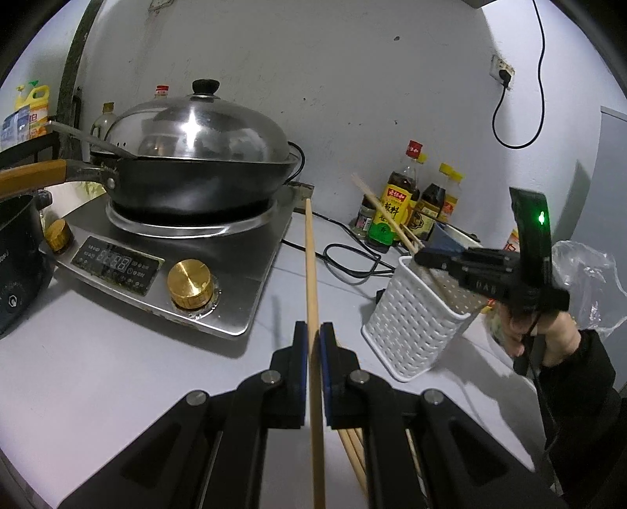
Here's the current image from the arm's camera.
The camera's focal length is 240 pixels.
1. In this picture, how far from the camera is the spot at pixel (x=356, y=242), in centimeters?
Approx. 55.3 cm.
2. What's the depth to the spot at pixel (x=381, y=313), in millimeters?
Approx. 278 mm.
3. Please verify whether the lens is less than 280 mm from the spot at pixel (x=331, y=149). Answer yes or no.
No.
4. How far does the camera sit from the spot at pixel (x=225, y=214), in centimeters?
Approx. 26.9 cm.
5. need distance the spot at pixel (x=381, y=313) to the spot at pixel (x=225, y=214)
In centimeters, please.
Approx. 22.1 cm.
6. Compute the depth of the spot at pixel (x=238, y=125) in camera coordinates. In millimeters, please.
Approx. 244 mm.
